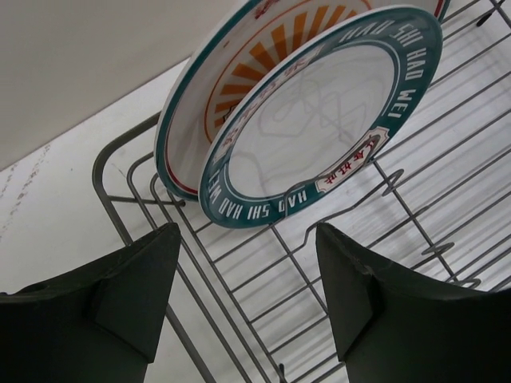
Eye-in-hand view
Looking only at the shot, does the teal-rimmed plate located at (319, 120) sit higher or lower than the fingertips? Higher
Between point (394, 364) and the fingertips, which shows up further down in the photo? Point (394, 364)
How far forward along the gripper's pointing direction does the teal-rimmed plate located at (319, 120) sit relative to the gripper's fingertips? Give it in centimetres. About 9.2 centimetres
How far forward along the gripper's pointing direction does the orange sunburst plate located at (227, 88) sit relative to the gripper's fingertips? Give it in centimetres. About 5.2 centimetres
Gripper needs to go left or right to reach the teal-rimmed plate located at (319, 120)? Right
